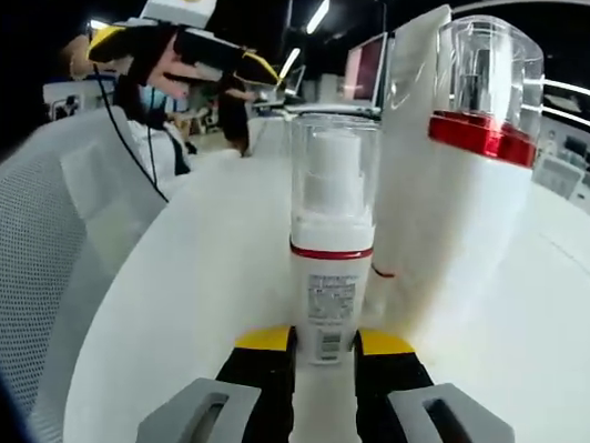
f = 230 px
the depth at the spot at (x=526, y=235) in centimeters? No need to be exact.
22 cm
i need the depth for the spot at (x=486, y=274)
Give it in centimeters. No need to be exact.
7 cm
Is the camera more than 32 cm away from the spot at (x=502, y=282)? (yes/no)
no
